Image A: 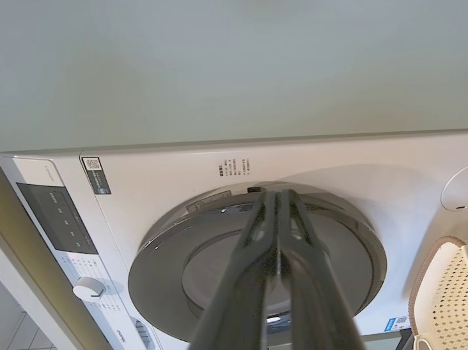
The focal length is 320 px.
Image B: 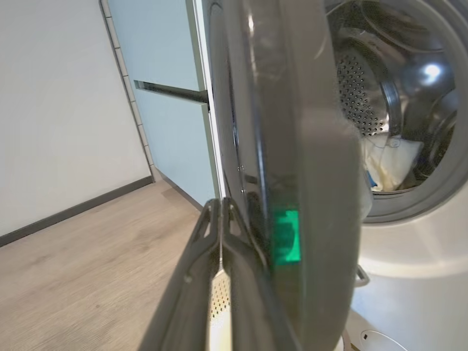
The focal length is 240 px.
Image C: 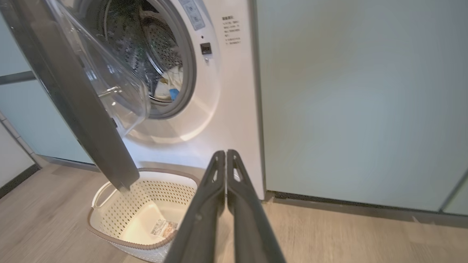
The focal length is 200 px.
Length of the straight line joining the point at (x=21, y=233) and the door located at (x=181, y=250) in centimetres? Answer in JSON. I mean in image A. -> {"value_cm": 26.1}
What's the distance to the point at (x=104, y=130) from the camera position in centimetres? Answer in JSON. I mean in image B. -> {"value_cm": 102.6}
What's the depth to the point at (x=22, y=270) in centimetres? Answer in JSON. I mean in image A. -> {"value_cm": 56.3}
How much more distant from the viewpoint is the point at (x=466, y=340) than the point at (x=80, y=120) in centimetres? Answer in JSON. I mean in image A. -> {"value_cm": 15.7}
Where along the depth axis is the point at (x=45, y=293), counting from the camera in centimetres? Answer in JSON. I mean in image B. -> {"value_cm": 69.0}
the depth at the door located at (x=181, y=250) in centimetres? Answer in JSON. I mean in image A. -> {"value_cm": 53.7}
